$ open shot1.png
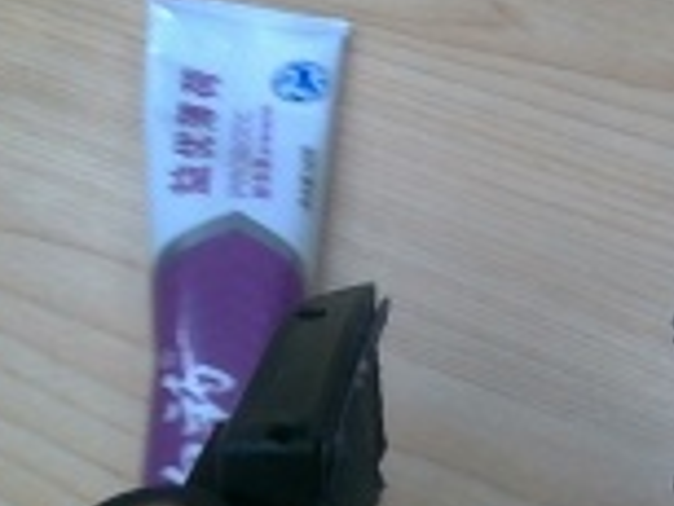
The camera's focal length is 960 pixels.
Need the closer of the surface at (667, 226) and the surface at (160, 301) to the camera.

the surface at (160, 301)

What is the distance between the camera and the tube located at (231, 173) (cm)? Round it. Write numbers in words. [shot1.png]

twenty centimetres

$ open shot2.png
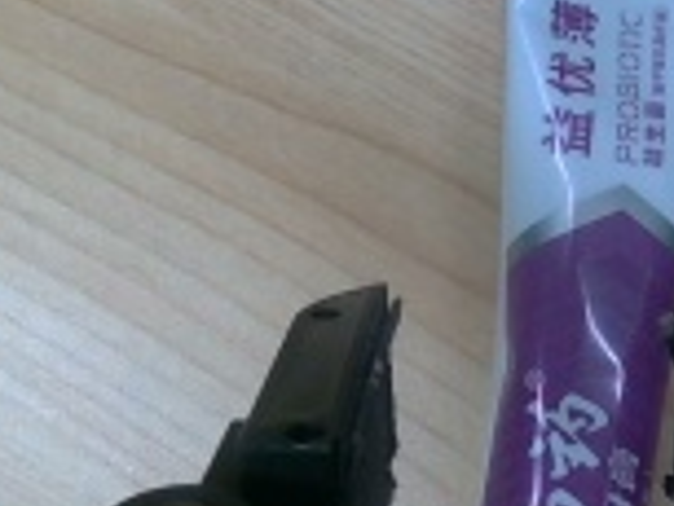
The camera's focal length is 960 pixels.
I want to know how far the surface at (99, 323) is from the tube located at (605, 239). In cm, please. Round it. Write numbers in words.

ten centimetres

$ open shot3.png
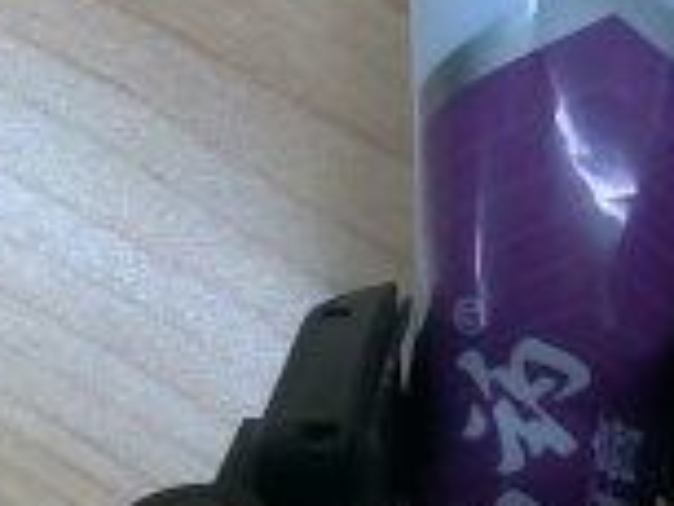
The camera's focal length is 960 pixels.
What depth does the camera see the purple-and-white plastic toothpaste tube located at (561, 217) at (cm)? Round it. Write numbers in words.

nine centimetres

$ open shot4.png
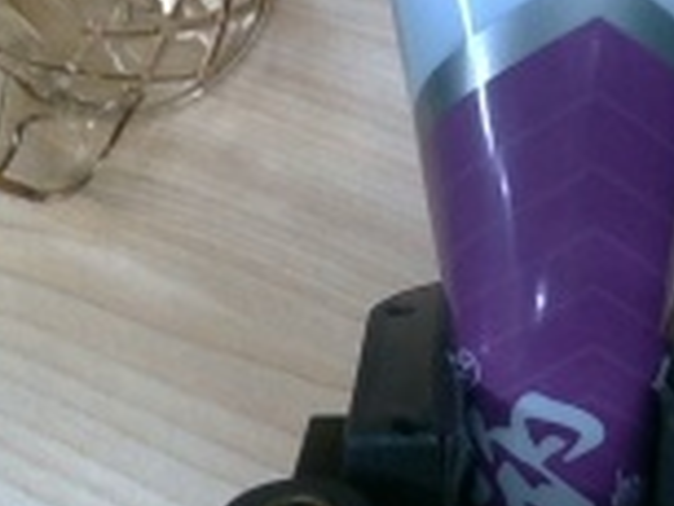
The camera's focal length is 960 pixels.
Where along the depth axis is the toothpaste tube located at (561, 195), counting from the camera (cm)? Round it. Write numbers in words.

eight centimetres

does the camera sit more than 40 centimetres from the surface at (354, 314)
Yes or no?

no

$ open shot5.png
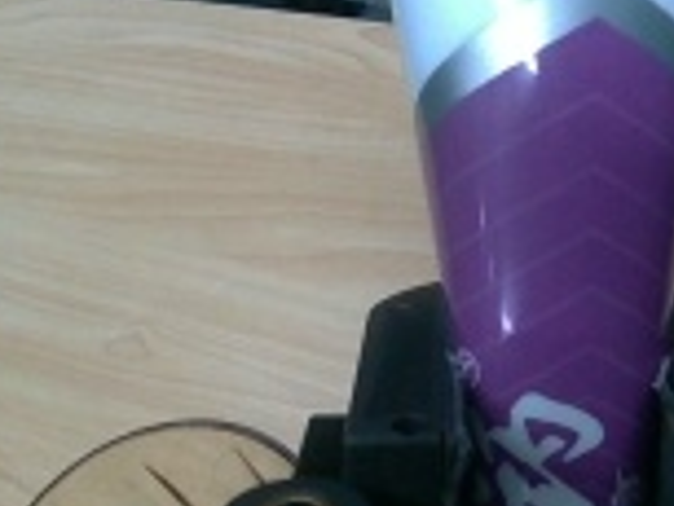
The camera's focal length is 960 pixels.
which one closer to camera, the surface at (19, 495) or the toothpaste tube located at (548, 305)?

the toothpaste tube located at (548, 305)

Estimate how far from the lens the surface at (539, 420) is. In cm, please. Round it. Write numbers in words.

eight centimetres

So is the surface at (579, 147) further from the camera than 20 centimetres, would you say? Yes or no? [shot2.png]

no

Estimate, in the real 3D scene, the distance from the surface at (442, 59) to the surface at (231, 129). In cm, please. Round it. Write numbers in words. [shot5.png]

thirty-six centimetres

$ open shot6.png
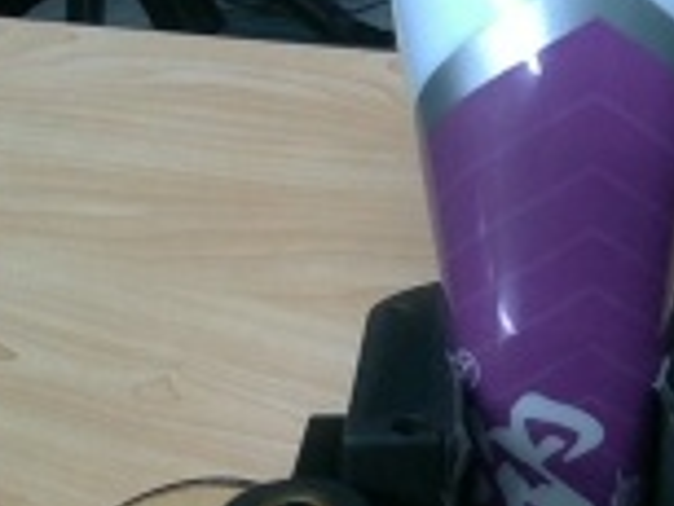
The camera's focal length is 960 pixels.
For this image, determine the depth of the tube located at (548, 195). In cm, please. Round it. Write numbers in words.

eight centimetres

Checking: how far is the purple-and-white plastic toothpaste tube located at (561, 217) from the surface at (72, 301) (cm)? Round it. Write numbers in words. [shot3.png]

six centimetres

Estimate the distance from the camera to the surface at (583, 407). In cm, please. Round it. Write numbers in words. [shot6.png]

eight centimetres

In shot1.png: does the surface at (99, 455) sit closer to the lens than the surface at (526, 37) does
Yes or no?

yes

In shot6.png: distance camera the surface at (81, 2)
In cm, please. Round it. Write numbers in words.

one hundred forty-seven centimetres

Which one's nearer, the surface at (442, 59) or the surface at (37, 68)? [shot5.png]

the surface at (442, 59)

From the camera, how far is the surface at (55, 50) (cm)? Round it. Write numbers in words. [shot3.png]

twelve centimetres

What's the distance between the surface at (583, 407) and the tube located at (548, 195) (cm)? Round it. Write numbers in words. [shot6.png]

two centimetres

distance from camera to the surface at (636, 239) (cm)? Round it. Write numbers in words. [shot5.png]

eight centimetres

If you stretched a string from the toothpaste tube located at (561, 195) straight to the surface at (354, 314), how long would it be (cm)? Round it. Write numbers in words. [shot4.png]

thirteen centimetres

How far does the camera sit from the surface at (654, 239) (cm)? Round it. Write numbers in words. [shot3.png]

eight centimetres

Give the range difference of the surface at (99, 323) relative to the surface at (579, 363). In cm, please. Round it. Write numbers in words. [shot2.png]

four centimetres

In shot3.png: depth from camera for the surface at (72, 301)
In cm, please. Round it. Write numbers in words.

twelve centimetres

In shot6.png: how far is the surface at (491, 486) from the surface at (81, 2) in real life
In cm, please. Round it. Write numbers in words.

one hundred forty-eight centimetres

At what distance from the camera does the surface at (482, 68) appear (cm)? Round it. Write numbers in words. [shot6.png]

eight centimetres

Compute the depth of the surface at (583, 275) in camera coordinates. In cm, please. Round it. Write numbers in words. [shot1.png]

twenty-one centimetres

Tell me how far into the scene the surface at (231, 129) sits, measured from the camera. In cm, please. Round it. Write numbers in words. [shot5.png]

forty-four centimetres

